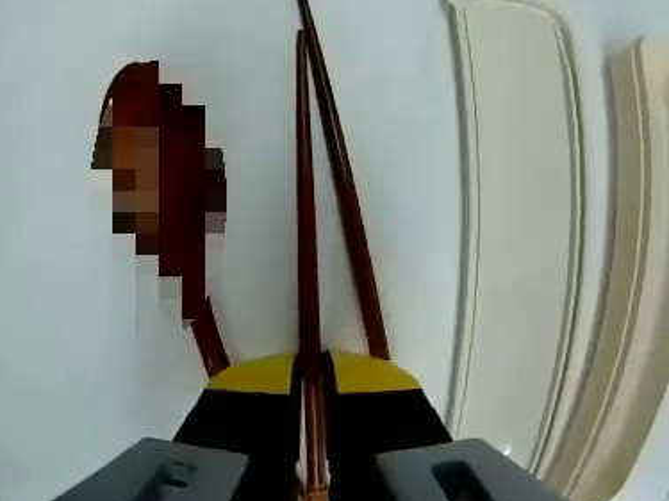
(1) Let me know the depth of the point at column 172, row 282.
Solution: 12.0 cm.
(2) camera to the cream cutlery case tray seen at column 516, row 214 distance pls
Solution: 12.7 cm.
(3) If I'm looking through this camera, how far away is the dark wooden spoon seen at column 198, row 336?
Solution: 12.1 cm.
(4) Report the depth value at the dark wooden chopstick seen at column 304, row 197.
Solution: 11.9 cm.
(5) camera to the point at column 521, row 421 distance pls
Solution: 14.1 cm.
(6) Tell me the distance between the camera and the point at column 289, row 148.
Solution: 11.8 cm.
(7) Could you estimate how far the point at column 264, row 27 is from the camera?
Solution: 11.1 cm.
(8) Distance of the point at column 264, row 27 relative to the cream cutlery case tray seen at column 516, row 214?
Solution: 11.2 cm.
